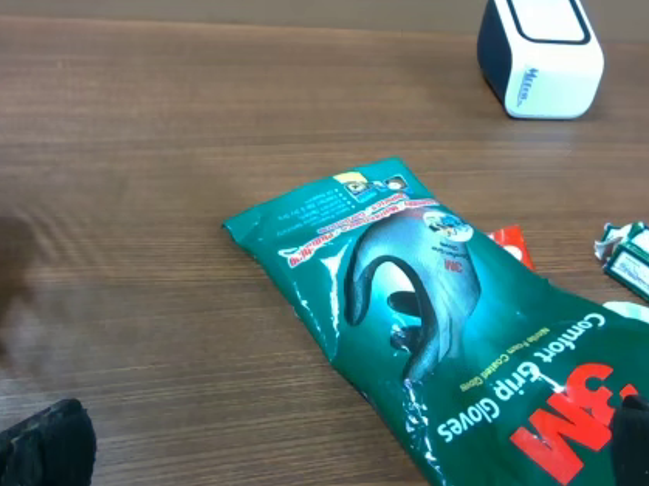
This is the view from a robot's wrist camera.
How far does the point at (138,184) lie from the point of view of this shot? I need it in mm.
~357 mm
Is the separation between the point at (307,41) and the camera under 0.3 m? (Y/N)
N
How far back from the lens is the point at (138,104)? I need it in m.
~0.433 m
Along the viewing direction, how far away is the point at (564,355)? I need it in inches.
~9.1 in
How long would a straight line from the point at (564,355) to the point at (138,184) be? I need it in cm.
~28.9 cm
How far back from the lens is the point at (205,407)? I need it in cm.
~24.1 cm
